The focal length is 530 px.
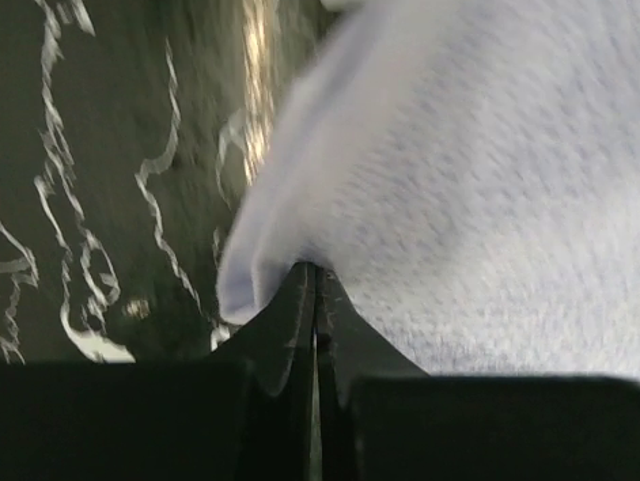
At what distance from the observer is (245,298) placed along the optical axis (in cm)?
16.9

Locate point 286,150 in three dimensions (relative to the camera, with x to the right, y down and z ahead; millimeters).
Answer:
(-9, -24, 137)

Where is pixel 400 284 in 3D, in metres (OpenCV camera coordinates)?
(0.022, 0.012, 0.143)

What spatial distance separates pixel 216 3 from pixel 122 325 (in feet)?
0.379

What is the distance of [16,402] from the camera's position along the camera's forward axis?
0.033 meters

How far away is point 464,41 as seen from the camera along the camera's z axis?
0.367 ft

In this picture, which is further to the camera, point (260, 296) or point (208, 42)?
point (260, 296)

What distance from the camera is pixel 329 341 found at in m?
0.091

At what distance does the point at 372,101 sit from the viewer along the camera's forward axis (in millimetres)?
120

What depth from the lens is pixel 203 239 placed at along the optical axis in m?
0.163

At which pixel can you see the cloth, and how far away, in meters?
(540,155), 0.123 meters

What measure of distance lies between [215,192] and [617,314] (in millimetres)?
117

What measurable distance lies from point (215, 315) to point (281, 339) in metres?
0.092

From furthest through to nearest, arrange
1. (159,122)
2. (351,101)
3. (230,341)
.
(159,122) > (351,101) > (230,341)

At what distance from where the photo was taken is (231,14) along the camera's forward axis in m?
0.126

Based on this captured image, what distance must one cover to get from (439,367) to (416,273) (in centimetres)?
3.5

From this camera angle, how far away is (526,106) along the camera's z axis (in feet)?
0.386

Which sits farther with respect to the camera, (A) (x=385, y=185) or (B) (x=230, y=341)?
(A) (x=385, y=185)
